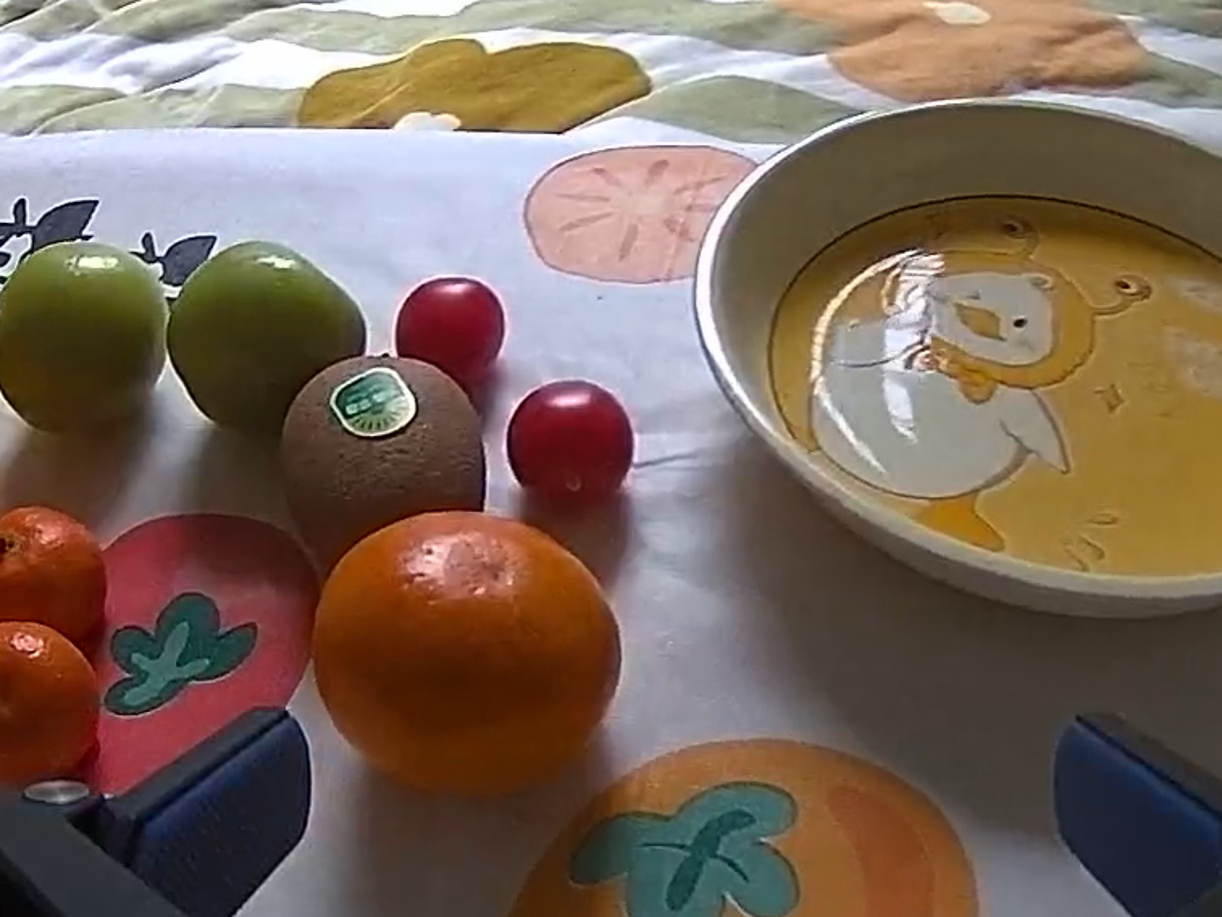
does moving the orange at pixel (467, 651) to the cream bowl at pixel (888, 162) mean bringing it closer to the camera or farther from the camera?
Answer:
farther
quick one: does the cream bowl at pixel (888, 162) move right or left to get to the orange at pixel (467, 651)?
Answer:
left
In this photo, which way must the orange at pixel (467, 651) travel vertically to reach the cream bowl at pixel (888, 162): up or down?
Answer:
up
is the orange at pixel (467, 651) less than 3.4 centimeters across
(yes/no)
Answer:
no
